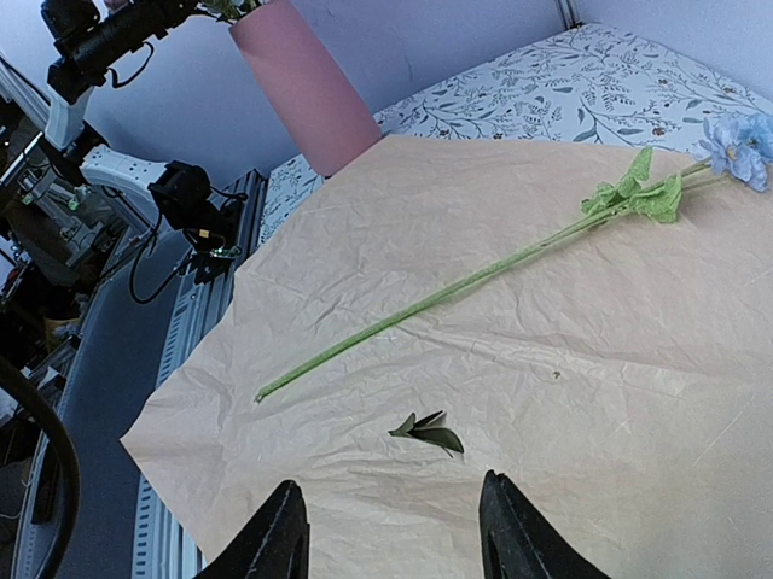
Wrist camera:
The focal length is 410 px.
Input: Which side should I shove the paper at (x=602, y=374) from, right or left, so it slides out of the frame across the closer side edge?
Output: left
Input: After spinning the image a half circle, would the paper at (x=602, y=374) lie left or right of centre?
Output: left
